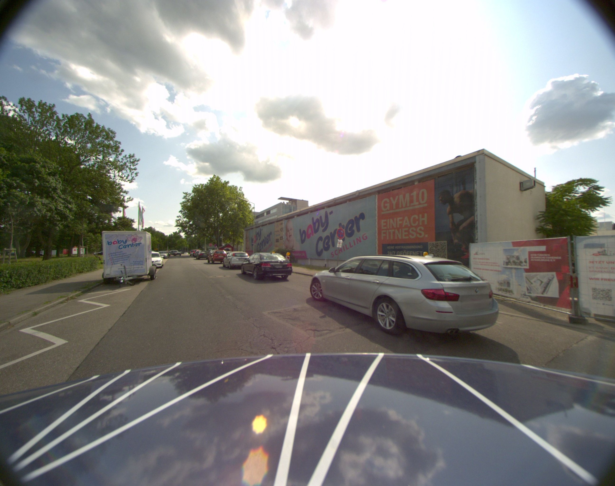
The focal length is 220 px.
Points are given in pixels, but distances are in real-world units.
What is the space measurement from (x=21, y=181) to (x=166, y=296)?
75.1 feet

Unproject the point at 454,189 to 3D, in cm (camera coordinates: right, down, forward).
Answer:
(927, -353, 1375)

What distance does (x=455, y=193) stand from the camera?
13657mm

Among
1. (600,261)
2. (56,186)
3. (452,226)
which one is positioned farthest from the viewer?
(56,186)

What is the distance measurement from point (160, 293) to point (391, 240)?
15762 millimetres

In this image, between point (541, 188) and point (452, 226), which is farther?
point (541, 188)

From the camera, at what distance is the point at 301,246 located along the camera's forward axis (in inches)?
1125

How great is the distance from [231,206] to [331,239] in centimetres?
4175

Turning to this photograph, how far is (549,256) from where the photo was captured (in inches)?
216

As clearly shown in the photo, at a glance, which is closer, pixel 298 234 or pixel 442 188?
pixel 442 188

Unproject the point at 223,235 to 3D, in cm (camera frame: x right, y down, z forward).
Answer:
(-2598, -283, 6566)

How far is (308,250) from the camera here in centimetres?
2867

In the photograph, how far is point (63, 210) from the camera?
2053cm

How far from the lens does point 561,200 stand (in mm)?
18093

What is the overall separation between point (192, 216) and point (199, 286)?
1924 inches

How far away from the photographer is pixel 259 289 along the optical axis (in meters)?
9.29

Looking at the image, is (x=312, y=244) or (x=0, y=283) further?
(x=312, y=244)

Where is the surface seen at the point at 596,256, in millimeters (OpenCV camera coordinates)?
(6298, 251, 4727)

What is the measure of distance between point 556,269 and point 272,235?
119 ft

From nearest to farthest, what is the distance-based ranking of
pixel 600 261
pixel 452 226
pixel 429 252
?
pixel 600 261
pixel 452 226
pixel 429 252

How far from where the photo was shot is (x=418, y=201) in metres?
15.8

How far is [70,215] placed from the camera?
71.5 feet

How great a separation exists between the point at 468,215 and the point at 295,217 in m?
22.4
